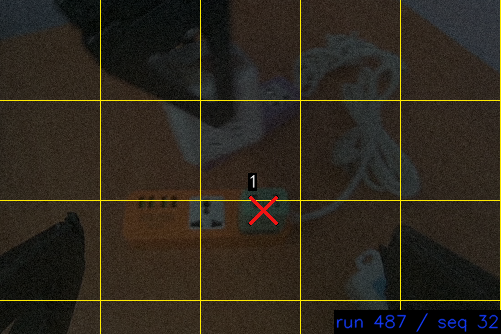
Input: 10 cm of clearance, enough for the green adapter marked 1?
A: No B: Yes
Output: B
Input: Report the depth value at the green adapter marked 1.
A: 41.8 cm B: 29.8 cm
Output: B
